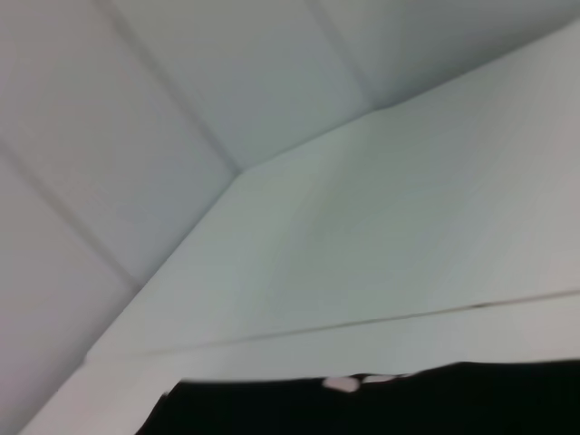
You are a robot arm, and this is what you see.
Q: Looking at this photo, would you say the point at x=158, y=195 is nearer to the camera than the point at x=276, y=218? Return a boolean.
A: False
Q: How far does the point at x=564, y=169 sit from the point at x=336, y=323? Tell me briefly.
A: It comes to 270 mm.
Q: whether the point at x=564, y=169 is farther from the viewer than the point at x=314, y=235
Return a boolean.
A: False
Q: How far does the point at x=336, y=323 lie from the point of view of this shot? Tell me briefly.
A: Depth: 557 mm.
Q: How do the point at x=286, y=388 and the point at x=89, y=91 compare, which is closer to the camera? Tell me briefly.
A: I'd say the point at x=286, y=388.
Q: What is the direct line distance between the point at x=89, y=91 and the point at x=158, y=195? Tell me briefly.
A: Roughly 226 mm in a straight line.
Q: How much distance lies between the point at x=314, y=235 and the point at x=276, y=218, point to point? Tell me briefly.
A: They're about 146 mm apart.
